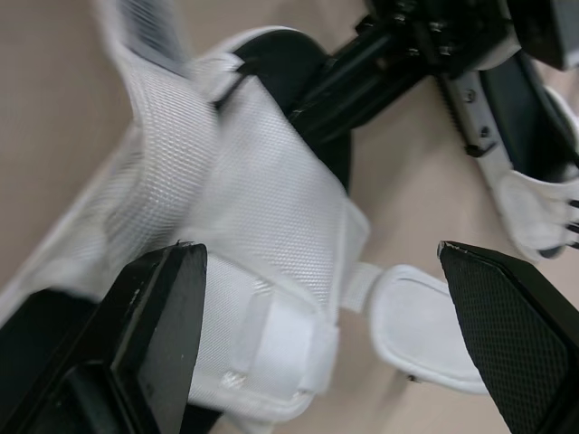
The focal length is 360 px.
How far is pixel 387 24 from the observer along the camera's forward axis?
0.460ft

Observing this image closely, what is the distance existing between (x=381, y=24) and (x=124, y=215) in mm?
123

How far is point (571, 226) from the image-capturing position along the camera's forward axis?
237 mm

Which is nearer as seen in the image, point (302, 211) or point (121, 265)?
point (121, 265)

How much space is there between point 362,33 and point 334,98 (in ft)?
0.099

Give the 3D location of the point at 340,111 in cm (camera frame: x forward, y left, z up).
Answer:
(14.1, -2.1, 4.3)

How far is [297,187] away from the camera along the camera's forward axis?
0.449 feet

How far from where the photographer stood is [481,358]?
82mm

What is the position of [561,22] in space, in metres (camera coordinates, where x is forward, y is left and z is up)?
(0.106, -0.083, 0.060)

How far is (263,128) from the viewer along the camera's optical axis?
131 mm

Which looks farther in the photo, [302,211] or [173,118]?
[302,211]

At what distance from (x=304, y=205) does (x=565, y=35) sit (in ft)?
0.327

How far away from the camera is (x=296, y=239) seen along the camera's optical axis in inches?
5.26

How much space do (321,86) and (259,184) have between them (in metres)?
0.048

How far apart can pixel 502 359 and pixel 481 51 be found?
11.3cm

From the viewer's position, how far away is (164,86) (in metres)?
0.089

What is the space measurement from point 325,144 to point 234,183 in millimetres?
50

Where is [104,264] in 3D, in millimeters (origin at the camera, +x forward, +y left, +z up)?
(88, 46, -11)

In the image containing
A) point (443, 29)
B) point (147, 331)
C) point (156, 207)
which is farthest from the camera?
point (443, 29)

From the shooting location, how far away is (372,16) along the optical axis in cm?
15.0

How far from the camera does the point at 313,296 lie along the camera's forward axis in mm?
134

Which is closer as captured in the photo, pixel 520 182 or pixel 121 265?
pixel 121 265

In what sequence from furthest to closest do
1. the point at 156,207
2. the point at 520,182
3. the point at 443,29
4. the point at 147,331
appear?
the point at 520,182
the point at 443,29
the point at 156,207
the point at 147,331
